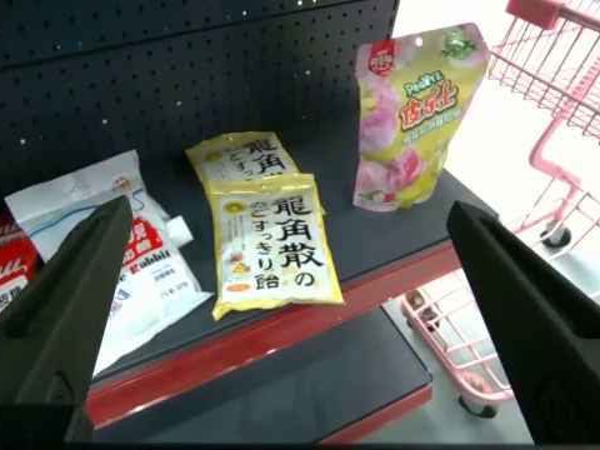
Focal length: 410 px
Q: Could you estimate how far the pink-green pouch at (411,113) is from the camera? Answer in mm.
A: Roughly 460 mm.
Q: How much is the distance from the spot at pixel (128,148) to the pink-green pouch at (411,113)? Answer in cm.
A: My estimate is 35.8 cm.
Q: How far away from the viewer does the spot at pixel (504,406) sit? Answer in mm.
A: Looks like 912 mm.
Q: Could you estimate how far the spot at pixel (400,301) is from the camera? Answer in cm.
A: It's roughly 91.2 cm from the lens.
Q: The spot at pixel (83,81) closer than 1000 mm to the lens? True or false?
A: true
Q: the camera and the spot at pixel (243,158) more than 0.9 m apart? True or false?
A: false
